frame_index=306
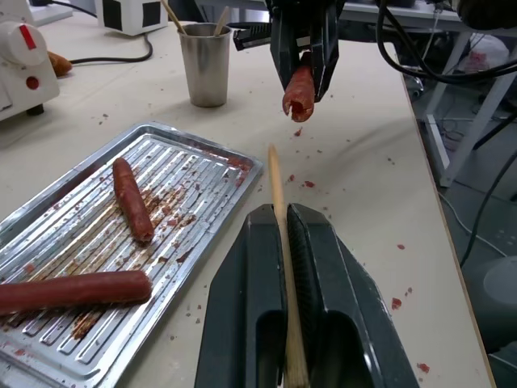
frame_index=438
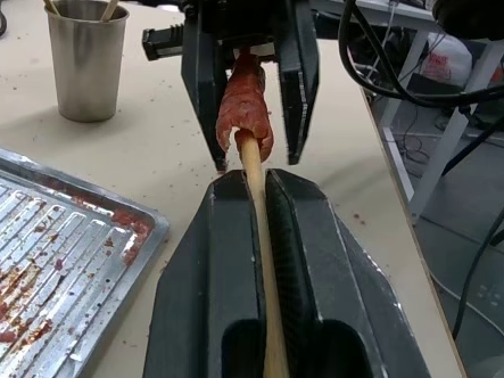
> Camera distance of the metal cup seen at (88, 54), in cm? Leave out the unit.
34.5
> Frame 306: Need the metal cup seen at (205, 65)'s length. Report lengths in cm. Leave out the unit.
10.0
